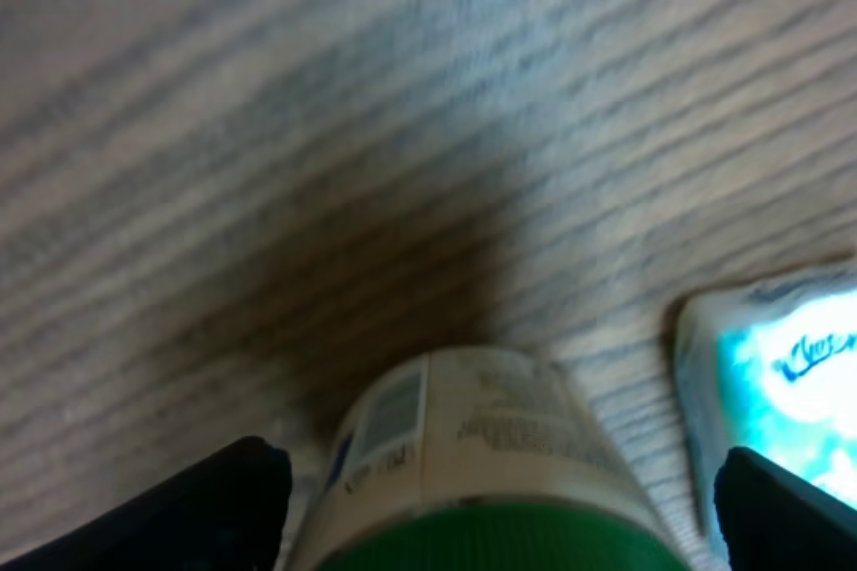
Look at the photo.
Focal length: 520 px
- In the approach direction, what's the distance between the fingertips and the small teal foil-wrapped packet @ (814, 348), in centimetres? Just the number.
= 1.9
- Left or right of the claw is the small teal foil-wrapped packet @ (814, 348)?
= right
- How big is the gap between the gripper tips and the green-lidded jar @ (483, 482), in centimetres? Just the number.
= 3.1
